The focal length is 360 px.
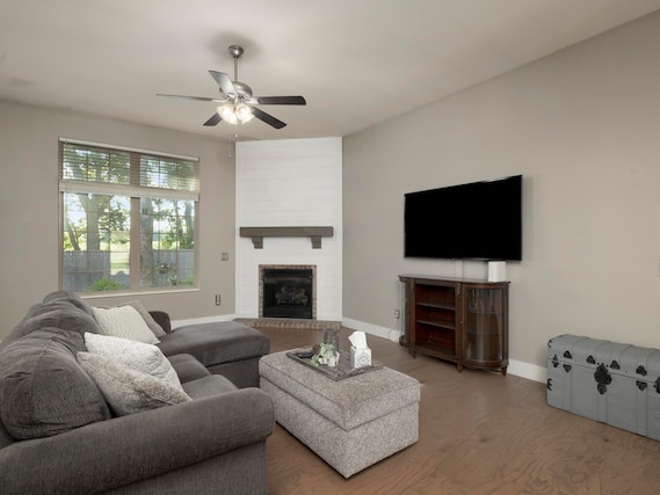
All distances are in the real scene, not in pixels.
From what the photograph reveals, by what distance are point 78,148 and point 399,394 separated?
16.3 feet

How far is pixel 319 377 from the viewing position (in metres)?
2.25

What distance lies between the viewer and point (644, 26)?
109 inches

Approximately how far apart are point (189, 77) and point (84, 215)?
248cm

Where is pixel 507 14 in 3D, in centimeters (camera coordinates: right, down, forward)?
(132, -174, 271)

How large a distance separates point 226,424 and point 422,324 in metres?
3.10

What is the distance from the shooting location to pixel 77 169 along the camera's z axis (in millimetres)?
4635

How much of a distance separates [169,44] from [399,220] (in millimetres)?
3173

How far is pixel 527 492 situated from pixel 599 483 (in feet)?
1.40

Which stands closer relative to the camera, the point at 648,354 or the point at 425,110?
the point at 648,354

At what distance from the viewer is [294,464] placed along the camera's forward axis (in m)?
2.07

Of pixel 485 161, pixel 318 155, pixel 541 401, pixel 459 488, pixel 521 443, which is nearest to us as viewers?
pixel 459 488

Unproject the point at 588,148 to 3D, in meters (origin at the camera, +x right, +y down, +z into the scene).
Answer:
(2.17, -0.83, 3.06)

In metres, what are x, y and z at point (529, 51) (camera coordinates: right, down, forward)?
(1.77, -1.74, 3.22)

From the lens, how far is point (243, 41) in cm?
304

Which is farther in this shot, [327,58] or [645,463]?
[327,58]

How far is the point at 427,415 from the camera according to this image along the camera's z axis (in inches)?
105

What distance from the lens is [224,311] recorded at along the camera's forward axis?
5729 mm

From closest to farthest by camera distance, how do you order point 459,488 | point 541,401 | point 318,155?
point 459,488, point 541,401, point 318,155

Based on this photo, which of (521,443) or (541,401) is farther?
(541,401)

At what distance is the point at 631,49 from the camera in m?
2.83

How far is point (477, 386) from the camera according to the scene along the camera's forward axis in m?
3.25

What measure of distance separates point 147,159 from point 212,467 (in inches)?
191
